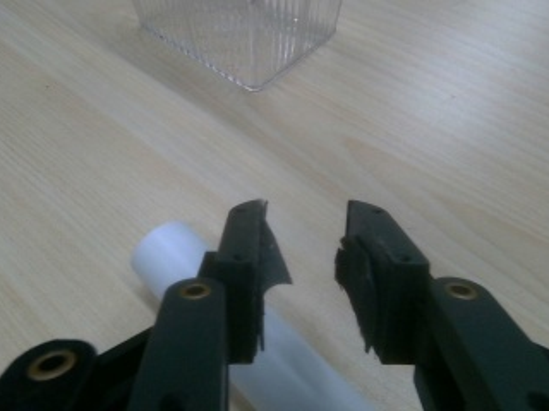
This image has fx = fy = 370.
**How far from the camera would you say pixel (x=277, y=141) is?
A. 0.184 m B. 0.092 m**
A

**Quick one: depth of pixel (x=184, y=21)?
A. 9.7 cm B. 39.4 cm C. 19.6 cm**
C

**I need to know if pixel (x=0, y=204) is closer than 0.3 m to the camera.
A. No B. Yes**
B

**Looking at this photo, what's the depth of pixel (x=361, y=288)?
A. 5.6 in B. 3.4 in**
B

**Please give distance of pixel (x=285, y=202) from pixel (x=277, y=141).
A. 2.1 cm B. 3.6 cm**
B

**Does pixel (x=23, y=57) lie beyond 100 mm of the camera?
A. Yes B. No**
A

